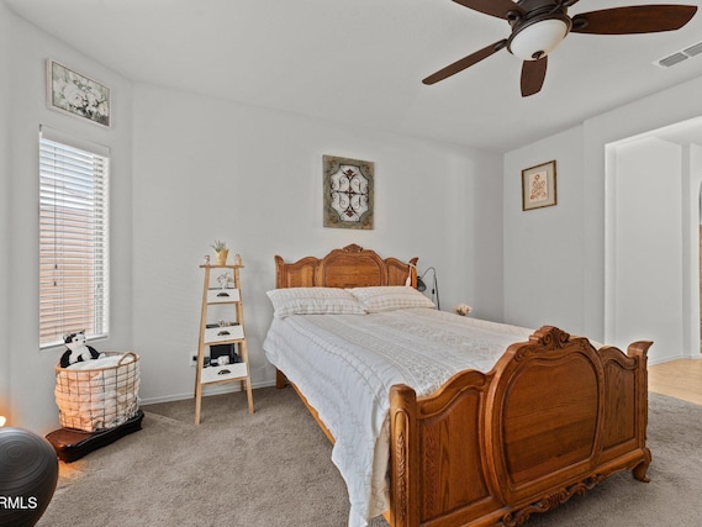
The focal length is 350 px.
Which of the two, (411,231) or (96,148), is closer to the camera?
(96,148)

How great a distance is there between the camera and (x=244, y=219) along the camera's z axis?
128 inches

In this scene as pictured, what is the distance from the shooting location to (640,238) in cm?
390

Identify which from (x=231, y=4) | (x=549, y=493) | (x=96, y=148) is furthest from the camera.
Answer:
(x=96, y=148)

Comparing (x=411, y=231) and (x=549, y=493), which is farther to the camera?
(x=411, y=231)

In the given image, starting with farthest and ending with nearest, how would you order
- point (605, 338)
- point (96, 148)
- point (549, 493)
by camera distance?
point (605, 338), point (96, 148), point (549, 493)

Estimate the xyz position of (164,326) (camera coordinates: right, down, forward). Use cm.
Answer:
(-159, 54, 295)

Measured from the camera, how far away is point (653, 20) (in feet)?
5.12

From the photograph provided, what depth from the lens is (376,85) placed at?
9.63 feet

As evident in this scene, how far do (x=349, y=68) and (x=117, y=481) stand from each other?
119 inches

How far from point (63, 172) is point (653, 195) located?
5.61 meters

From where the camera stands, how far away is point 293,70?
2709 millimetres

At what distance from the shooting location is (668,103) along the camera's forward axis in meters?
3.03

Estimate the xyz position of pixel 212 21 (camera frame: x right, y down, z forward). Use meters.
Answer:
(-0.86, -1.49, 2.15)

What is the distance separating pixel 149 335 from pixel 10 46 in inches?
82.9

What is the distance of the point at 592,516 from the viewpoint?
163 centimetres

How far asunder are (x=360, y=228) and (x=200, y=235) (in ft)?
5.30

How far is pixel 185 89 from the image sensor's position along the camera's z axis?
9.82 feet

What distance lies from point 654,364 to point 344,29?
4.75m

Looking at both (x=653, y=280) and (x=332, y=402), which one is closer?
(x=332, y=402)

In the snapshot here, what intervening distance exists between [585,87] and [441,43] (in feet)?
4.86

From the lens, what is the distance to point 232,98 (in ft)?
10.3

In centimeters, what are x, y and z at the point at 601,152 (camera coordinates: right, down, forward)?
(247, -110, 353)
